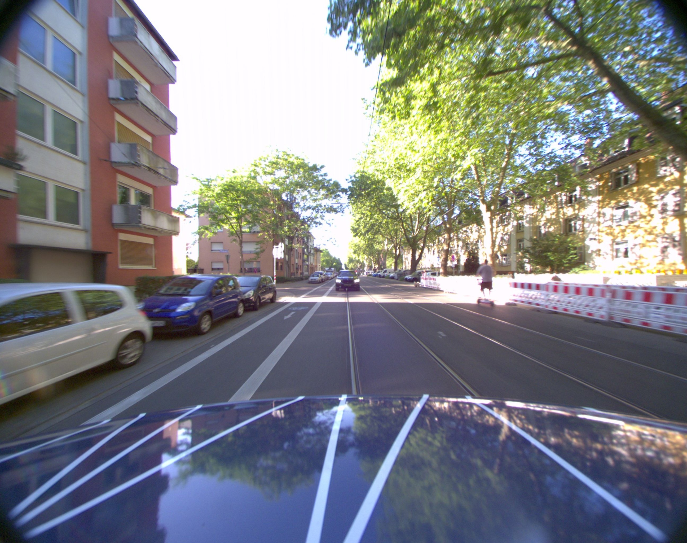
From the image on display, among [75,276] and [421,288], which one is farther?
[421,288]

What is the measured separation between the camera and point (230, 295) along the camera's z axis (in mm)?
7939

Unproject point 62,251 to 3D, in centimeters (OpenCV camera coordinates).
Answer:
(-1057, -86, 905)

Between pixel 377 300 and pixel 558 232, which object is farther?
pixel 558 232

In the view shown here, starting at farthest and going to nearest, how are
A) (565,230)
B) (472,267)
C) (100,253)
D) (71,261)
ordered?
(472,267), (565,230), (100,253), (71,261)

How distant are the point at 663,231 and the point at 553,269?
7.14 meters

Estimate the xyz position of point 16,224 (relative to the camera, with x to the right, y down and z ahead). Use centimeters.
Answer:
(-1050, -158, 772)

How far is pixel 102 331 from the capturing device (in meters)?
3.73

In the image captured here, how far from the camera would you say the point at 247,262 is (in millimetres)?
30561

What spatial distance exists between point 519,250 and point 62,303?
34.1 meters

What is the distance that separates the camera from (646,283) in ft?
42.2

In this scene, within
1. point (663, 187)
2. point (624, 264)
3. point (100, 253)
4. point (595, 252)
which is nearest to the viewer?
point (100, 253)

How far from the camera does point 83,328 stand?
12.0ft

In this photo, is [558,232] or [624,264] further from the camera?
[558,232]

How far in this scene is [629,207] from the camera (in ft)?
61.7

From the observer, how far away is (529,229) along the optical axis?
97.1 feet

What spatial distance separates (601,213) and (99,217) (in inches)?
1359

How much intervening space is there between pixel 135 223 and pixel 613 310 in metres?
17.5

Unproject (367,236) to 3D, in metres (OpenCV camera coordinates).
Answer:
(4.76, -7.95, 51.25)

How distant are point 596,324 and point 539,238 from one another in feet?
88.6

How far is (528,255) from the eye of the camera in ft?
83.8

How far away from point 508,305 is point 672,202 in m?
17.1

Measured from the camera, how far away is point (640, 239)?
59.8 feet
